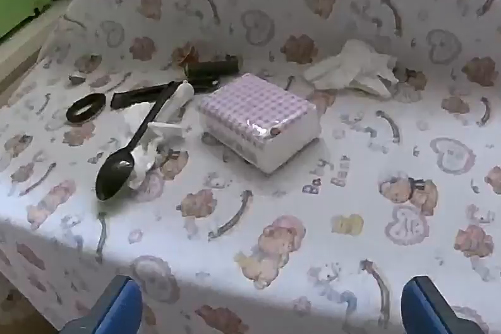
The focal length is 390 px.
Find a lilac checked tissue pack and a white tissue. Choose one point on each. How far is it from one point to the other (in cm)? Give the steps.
Lilac checked tissue pack: pixel (267, 124), depth ≈ 23.9 cm
White tissue: pixel (359, 68), depth ≈ 30.5 cm
Gap across the image ≈ 9.3 cm
Depth gap = 30.5 − 23.9 = 6.6 cm
Straight-line distance = √(gap across the image² + depth gap²) = √(9.3² + 6.6²) = 11.4 cm
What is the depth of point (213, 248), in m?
0.214
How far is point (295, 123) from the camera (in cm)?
24.4
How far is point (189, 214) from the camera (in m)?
0.234
